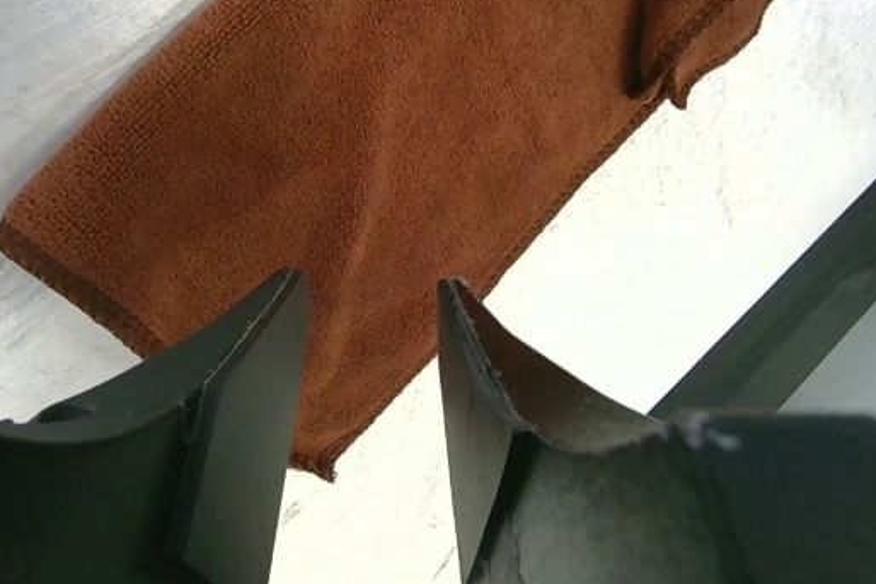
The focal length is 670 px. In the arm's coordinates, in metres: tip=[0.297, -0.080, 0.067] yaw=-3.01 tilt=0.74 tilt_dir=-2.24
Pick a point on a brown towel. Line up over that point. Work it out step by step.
Brown towel: pixel (379, 113)
Going straight down, the gripper lands at: (278, 215)
Offset right in the picture ~ 0.032 m
Offset up in the picture ~ 0.026 m
Picture right, in the arm's axes = (cos(yaw), sin(yaw)) = (cos(-3.01), sin(-3.01)) = (-0.991, -0.131)
Picture up, in the arm's axes = (-sin(yaw), cos(yaw)) = (0.131, -0.991)
Move = offset right * picture right + offset up * picture up = 0.032 * (-0.991, -0.131) + 0.026 * (0.131, -0.991) = (-0.028, -0.030) m
Goal = tip + move = (0.297, -0.080) + (-0.028, -0.030) = (0.269, -0.110) m
Distance to move = sqrt((-0.028)**2 + (-0.030)**2) = 0.041 m
Lined up before moving (within 0.02 m)? 0.041 >= 0.02, so no
